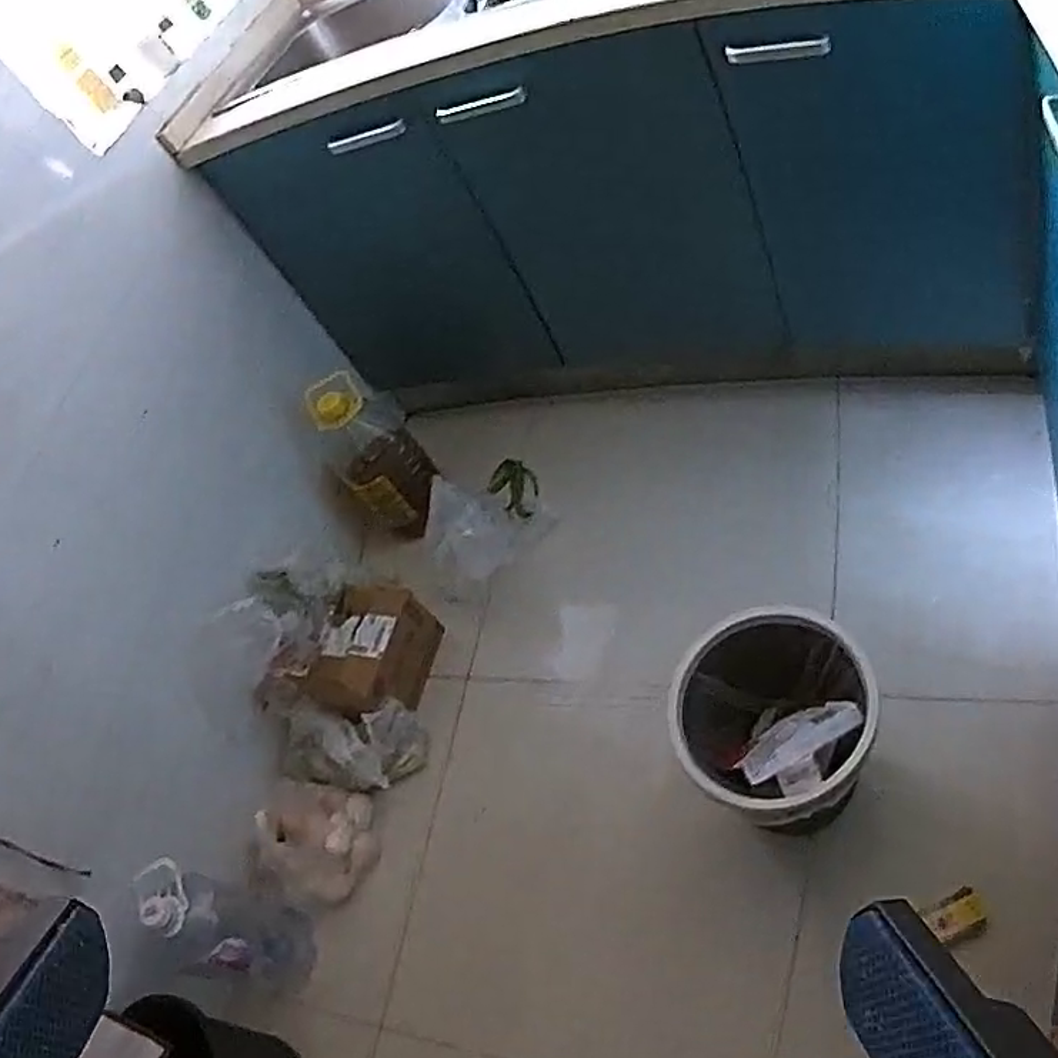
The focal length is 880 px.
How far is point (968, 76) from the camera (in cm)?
76.4
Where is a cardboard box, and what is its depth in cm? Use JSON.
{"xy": [379, 647], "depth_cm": 138.2}
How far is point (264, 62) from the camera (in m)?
1.278
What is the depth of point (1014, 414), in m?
1.189
